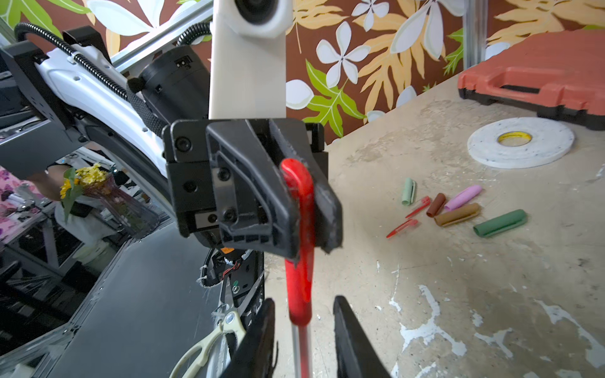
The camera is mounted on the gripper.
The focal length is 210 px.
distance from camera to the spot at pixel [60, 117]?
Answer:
Approximately 29 cm
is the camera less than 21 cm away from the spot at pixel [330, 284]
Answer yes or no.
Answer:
No
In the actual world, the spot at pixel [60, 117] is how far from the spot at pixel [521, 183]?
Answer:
Approximately 64 cm
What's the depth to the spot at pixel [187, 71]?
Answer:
Approximately 17 cm
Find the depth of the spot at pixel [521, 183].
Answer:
Approximately 30 cm
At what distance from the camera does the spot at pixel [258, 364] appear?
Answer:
Approximately 7 cm
